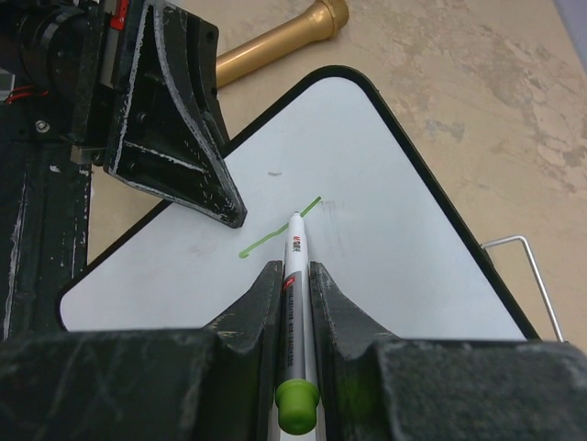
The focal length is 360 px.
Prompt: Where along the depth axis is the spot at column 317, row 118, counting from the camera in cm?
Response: 19.0

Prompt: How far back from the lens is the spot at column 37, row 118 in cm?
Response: 39.4

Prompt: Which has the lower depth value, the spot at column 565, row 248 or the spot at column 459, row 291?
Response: spot at column 459, row 291

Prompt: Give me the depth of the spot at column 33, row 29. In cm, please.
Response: 19.3

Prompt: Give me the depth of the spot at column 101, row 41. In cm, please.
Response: 17.7

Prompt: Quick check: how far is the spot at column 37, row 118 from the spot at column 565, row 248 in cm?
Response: 63.9

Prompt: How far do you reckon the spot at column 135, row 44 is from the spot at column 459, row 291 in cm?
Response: 20.4

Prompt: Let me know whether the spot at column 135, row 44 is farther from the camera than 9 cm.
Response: Yep

